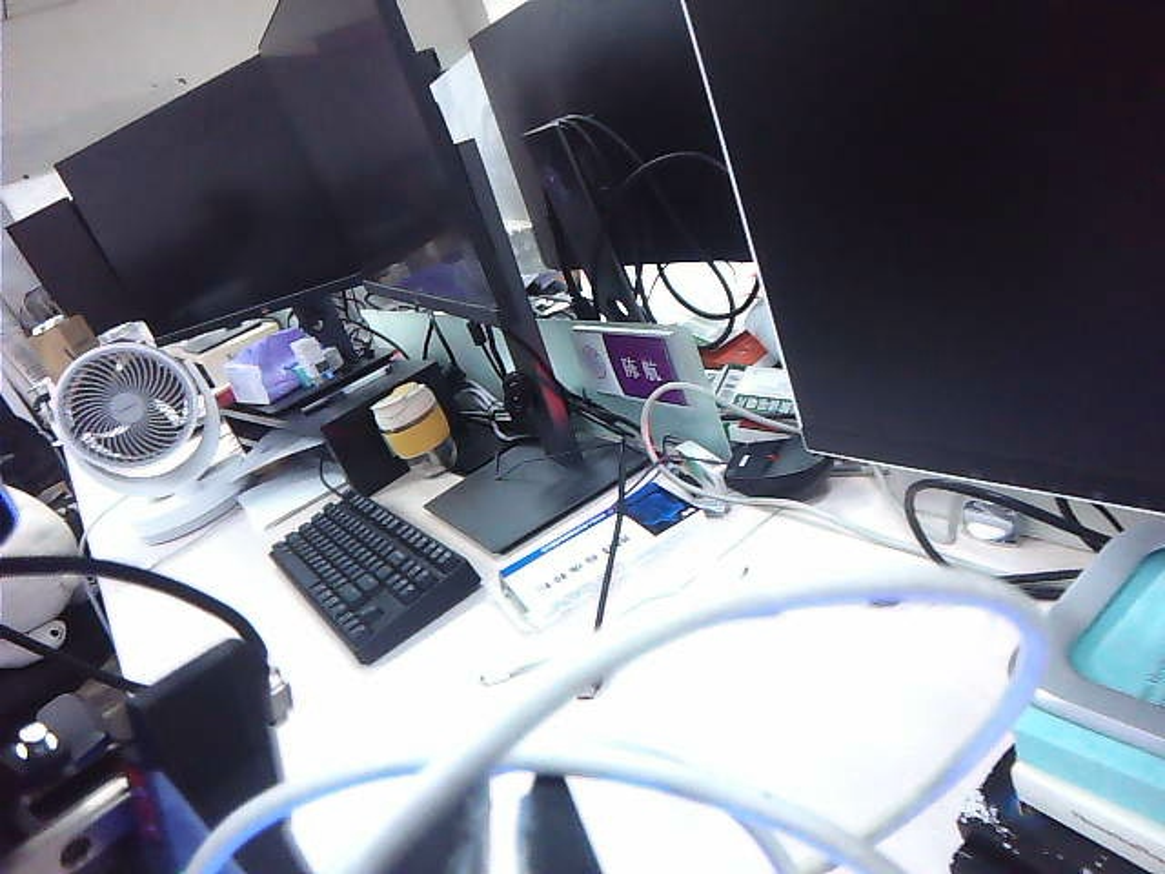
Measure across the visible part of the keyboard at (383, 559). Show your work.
Actual size: about 13.0 cm
Edges: (322, 614), (419, 529)
Size in the image = sqrt((419 - 322)^2 + (614 - 529)^2) = 129 px
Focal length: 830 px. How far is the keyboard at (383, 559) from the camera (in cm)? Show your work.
Distance from the camera = focal length * actual size / size in the image = 830 * 13.0 / 129 = 83.6 cm
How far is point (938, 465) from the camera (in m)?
0.406
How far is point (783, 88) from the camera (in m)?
0.357
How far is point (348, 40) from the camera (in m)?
0.691
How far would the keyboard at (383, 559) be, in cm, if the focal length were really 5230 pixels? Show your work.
Distance from the camera = focal length * actual size / size in the image = 5230 * 13.0 / 129 = 527.1 cm
